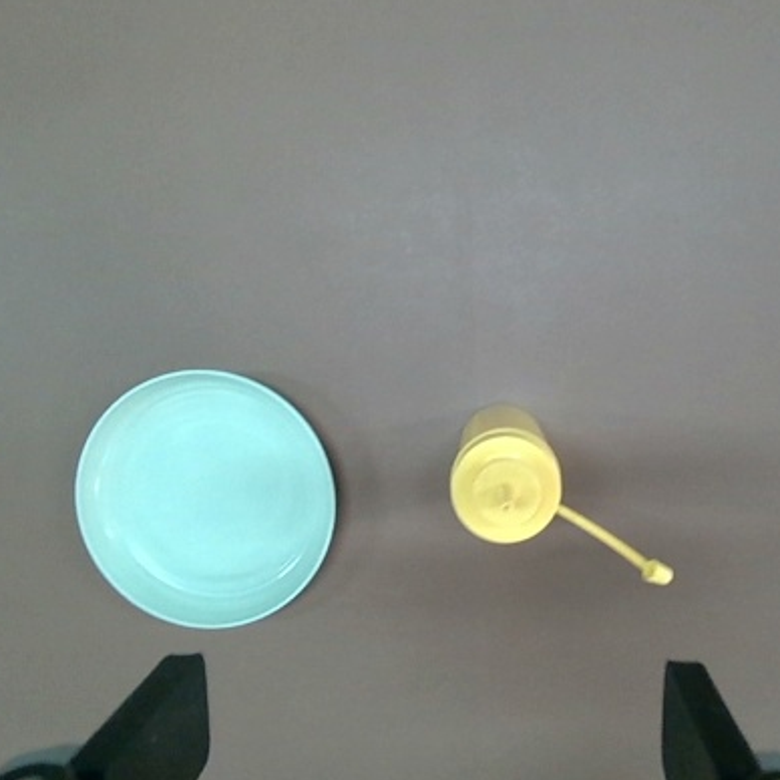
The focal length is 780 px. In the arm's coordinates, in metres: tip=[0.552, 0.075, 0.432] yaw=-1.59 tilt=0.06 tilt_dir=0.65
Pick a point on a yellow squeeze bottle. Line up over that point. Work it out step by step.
Yellow squeeze bottle: pixel (503, 483)
Going straight down, the gripper lands at: (487, 473)
Error right in the image ≈ 0.009 m
Error up in the image ≈ -0.006 m
Image right, in the arm's axes = (cos(yaw), sin(yaw)) = (cos(-1.59), sin(-1.59)) = (-0.019, -1.000)
Image up, in the arm's axes = (-sin(yaw), cos(yaw)) = (1.000, -0.019)
Move = error right × image right + error up × image up = 0.009 × (-0.019, -1.000) + (-0.006) × (1.000, -0.019) = (-0.006, -0.009) m
Goal = tip + move = (0.552, 0.075) + (-0.006, -0.009) = (0.546, 0.066) m
Length of the move = √((-0.006)² + (-0.009)²) = 0.011 m
Lined up before moving (within 0.02 m)? 0.011 < 0.02, so yes
